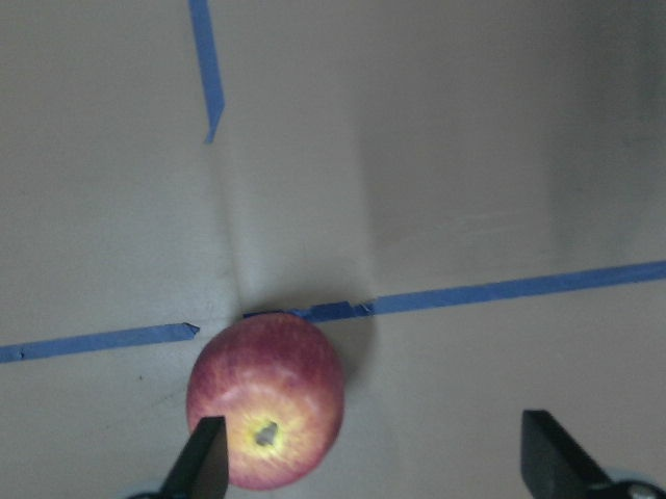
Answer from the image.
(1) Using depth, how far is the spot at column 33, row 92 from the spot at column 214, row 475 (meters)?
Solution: 0.23
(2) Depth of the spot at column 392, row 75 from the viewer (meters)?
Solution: 0.24
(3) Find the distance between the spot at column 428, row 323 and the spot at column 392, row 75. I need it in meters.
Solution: 0.13
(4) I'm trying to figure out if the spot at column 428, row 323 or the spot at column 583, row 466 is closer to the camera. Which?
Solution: spot at column 583, row 466
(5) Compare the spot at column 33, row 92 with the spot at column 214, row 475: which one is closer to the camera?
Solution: spot at column 214, row 475
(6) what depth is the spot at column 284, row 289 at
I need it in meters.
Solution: 0.26
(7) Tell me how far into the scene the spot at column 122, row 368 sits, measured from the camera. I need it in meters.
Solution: 0.28
